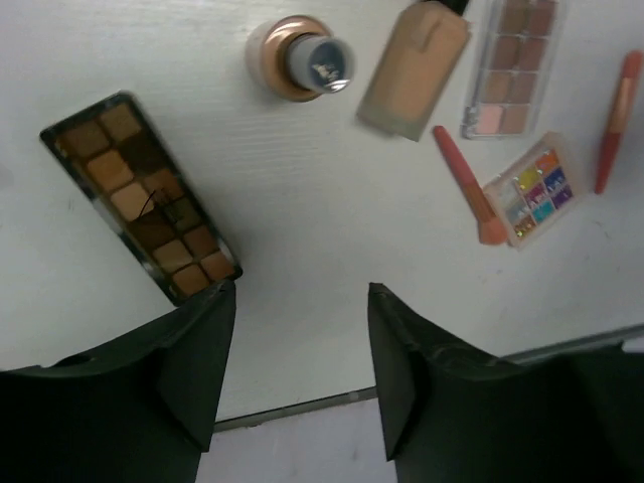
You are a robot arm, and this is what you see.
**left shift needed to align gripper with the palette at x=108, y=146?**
Yes

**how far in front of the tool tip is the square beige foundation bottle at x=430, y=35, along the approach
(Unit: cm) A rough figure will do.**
About 14 cm

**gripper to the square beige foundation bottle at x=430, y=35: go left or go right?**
Right

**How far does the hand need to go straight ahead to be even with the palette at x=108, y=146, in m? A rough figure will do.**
About 0.09 m

